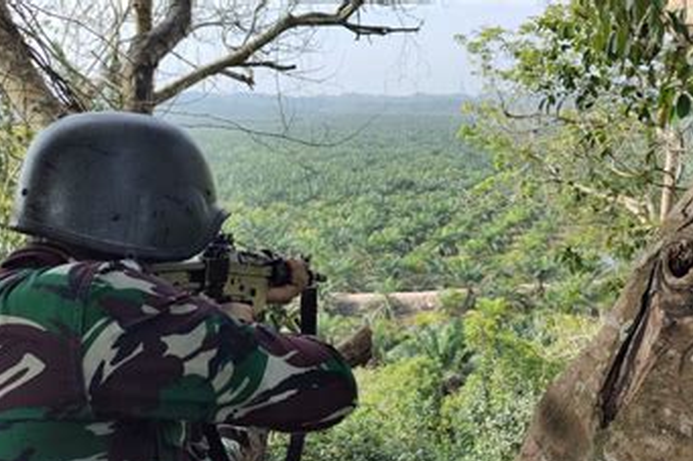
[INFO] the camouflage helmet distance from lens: 1.70 m
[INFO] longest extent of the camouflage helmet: 0.29 m
